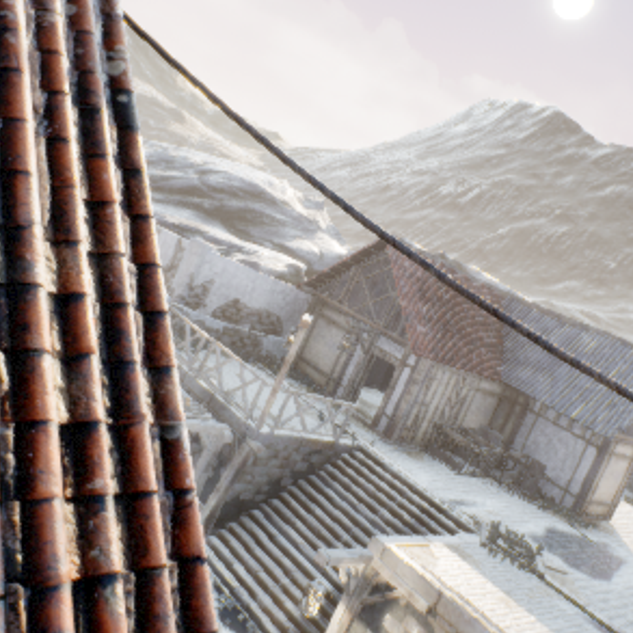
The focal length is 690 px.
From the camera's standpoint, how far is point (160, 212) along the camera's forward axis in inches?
1305

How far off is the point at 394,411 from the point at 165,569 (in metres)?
20.3

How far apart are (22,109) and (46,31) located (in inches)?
20.0

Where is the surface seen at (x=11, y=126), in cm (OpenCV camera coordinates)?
(-106, -67, 239)

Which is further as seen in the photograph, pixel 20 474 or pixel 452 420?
pixel 452 420

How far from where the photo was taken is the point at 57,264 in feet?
7.81

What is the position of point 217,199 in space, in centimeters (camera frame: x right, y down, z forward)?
(-548, -660, 3803)

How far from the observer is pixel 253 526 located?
18.1 metres

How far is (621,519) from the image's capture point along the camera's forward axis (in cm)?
2626

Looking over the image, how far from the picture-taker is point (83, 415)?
221 cm

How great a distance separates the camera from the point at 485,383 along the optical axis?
2453cm

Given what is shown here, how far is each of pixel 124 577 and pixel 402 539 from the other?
13.5 metres

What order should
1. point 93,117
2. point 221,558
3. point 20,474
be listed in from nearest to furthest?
point 20,474
point 93,117
point 221,558

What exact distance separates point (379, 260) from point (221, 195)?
673 inches

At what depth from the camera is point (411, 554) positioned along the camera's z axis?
564 inches

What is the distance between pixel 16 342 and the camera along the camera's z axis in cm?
213

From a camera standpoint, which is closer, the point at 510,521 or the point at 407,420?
the point at 510,521

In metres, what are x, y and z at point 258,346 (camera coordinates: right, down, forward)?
(-2.08, 0.99, 25.17)

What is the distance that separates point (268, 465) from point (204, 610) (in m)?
16.3

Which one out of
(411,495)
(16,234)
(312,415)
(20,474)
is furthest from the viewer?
(312,415)

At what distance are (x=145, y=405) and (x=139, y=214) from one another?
0.80 meters

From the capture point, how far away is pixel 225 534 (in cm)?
1790

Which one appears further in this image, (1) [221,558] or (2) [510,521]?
(2) [510,521]
